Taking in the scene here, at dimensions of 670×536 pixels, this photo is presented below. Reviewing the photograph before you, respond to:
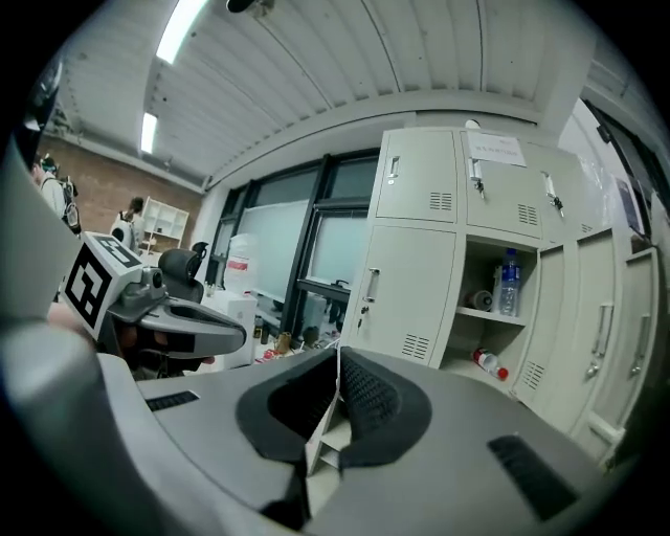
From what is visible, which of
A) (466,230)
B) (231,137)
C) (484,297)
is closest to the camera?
(466,230)

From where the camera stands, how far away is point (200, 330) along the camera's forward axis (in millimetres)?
113

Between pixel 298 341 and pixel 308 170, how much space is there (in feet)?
7.213

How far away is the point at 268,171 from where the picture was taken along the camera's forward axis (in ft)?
7.341

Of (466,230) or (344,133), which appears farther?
(344,133)

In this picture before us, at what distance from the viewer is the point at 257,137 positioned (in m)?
1.806

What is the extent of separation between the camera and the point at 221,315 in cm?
16.8

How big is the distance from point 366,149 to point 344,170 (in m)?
0.353

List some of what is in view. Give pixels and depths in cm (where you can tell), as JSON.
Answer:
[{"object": "lockers", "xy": [419, 283], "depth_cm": 43.0}, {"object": "upright water bottle", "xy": [510, 283]}]

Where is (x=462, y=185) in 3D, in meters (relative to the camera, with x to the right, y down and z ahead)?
(0.405, -0.274, 0.398)

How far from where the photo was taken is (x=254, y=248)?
1281 millimetres

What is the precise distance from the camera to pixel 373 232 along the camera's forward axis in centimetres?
52.4

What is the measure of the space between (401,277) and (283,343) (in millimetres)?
1360

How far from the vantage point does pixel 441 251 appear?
1.353ft

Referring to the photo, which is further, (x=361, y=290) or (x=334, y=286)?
(x=334, y=286)

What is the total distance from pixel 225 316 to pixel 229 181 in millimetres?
3834

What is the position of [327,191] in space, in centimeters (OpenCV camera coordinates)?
(-11.9, -93.7, 175.1)

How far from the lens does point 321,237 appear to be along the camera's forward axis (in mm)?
1632
